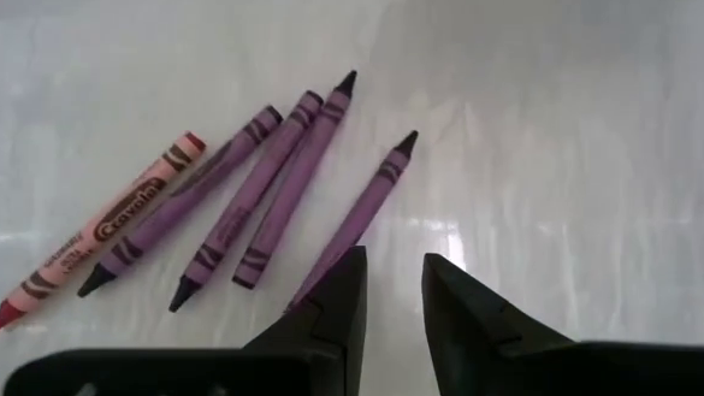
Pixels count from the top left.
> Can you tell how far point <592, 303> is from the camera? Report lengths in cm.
Roughly 17.4 cm.
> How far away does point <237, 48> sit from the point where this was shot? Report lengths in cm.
18.7 cm, roughly.
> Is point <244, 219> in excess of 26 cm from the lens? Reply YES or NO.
NO
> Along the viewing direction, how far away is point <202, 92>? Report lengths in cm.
Depth: 17.9 cm.
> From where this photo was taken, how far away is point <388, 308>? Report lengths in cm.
Depth: 16.3 cm.
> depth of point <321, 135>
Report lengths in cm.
16.1 cm from the camera.
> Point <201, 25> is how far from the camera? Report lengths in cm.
Looks like 18.8 cm.
